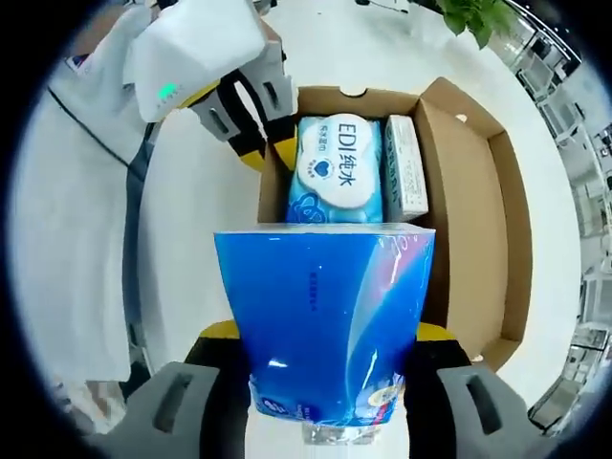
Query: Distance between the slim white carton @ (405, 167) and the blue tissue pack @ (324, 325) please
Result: Approx. 16.7 cm.
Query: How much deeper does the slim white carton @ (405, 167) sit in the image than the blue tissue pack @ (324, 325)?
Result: Approx. 10.6 cm.
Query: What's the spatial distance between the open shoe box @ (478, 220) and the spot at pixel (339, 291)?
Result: Approx. 18.2 cm.
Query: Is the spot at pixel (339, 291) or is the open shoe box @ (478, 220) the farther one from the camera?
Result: The open shoe box @ (478, 220).
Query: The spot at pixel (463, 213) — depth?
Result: Approx. 15.1 cm.
